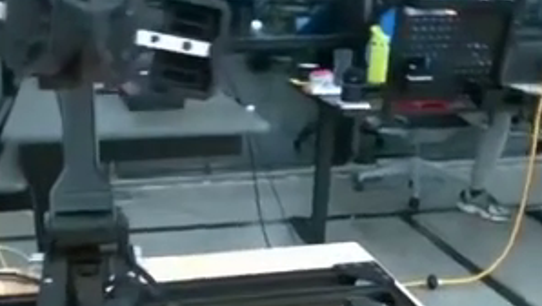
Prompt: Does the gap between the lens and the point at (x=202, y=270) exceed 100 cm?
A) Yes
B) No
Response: B

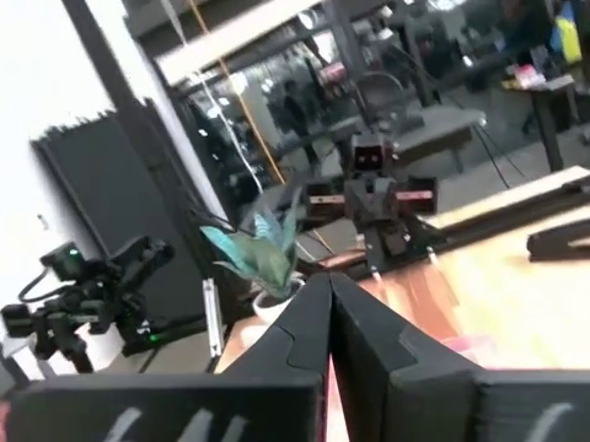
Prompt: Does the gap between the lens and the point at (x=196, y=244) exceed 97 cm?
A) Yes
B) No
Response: B

